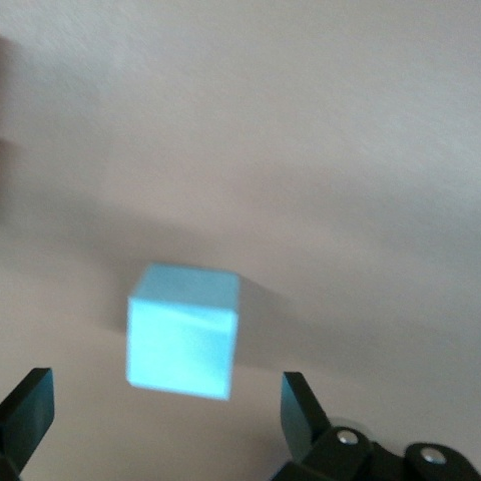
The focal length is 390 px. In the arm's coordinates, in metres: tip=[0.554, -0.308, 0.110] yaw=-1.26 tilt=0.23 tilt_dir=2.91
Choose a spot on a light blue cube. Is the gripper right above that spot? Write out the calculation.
Light blue cube: pixel (183, 308)
Where the gripper would land: (186, 325)
Gap right in the picture ≈ -0.001 m
Gap up in the picture ≈ 0.010 m
Picture right, in the arm's axes = (cos(yaw), sin(yaw)) = (cos(-1.26), sin(-1.26)) = (0.306, -0.952)
Picture up, in the arm's axes = (-sin(yaw), cos(yaw)) = (0.952, 0.306)
Move = gap right × picture right + gap up × picture up = -0.001 × (0.306, -0.952) + 0.010 × (0.952, 0.306) = (0.009, 0.004) m
Target = tip + move = (0.554, -0.308) + (0.009, 0.004) = (0.563, -0.304) m
Length of the move = √(0.009² + 0.004²) = 0.010 m
Lined up (within 0.02 m)? 0.010 < 0.02, so yes
